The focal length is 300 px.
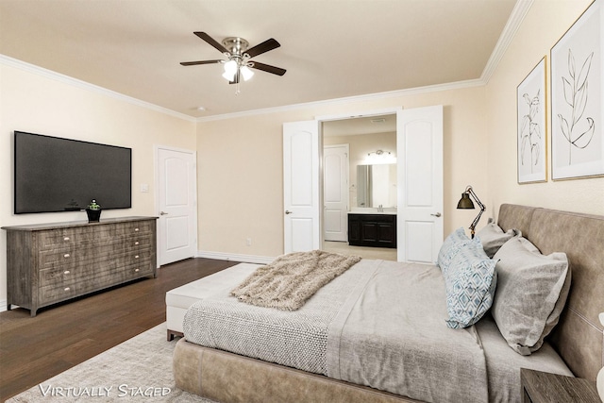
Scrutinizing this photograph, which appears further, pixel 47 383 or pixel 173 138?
pixel 173 138

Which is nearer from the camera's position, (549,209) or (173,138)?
(549,209)

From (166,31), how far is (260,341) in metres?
2.65

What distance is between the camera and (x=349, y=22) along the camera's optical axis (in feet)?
8.31

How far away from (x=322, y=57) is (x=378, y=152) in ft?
14.6

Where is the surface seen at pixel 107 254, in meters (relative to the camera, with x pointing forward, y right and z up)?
(3.67, -2.36, -0.64)

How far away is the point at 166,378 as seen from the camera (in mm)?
1935

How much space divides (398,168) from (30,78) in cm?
450

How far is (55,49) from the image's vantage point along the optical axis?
116 inches

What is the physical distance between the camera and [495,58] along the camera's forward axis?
122 inches

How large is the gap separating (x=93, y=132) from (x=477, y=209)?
5.12 metres

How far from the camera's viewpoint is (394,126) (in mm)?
6633

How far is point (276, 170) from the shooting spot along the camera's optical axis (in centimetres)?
507

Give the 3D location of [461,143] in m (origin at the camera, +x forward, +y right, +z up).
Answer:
(4.02, 2.11, 0.76)

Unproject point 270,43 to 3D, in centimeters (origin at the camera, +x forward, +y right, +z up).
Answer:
(240, -25, 125)

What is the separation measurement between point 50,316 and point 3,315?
1.63 ft

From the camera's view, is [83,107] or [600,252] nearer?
[600,252]

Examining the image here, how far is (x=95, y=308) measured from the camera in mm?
3158

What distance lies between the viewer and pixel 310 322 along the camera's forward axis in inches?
60.4

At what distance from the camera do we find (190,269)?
4.80 meters

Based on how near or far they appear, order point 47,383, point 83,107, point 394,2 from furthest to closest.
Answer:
1. point 83,107
2. point 394,2
3. point 47,383

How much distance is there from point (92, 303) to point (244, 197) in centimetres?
268

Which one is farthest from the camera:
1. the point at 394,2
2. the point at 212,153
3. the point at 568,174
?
the point at 212,153
